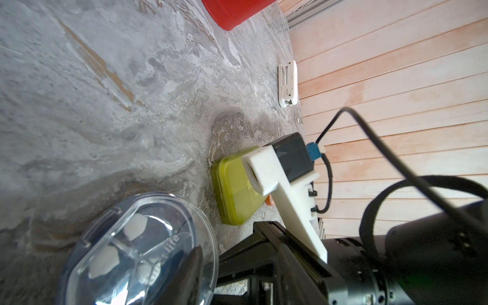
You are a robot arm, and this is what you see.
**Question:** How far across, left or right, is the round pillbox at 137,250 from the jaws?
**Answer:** left by 6 cm

